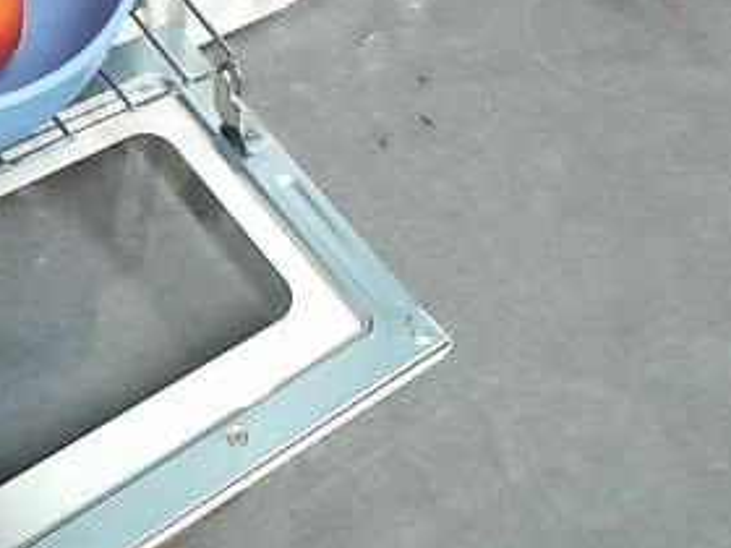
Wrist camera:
Question: If I'm looking through this camera, how far away is the spot at (223, 220) (inches)?
Answer: The spot at (223, 220) has a depth from the camera of 18.1 in.

Question: Would you say the spot at (163, 523) or the spot at (544, 340) is farther from the camera?
Answer: Comparing the spot at (163, 523) with the spot at (544, 340), the object at greater depth is the spot at (544, 340).

Question: Tell me which of the spot at (53, 296) and the spot at (445, 155) is more distant from the lens.
Answer: Measured from the camera, the farther of the spot at (53, 296) and the spot at (445, 155) is the spot at (445, 155).

Question: Can you tell how far the spot at (539, 340) is from the camera (inches)?
Answer: The spot at (539, 340) appears at a camera distance of 18.5 in.

Question: Can you tell how far the spot at (682, 452) is from the camera (inches)?
Answer: The spot at (682, 452) lies at roughly 18.1 in from the camera.

